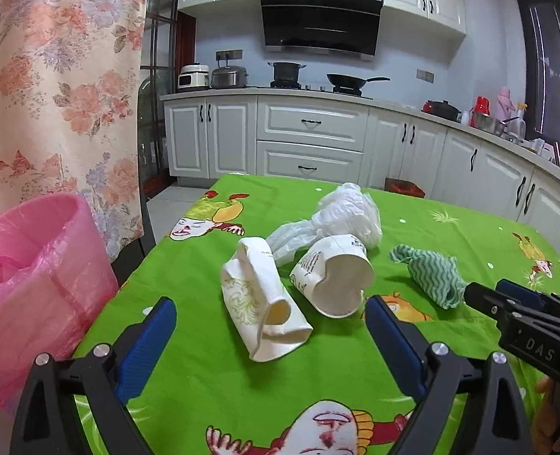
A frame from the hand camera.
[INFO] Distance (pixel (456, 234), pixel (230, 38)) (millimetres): 2310
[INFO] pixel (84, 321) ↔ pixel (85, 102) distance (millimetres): 453
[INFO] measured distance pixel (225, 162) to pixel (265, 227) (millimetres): 1562
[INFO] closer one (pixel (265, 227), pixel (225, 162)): pixel (265, 227)
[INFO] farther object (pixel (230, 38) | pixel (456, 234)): pixel (230, 38)
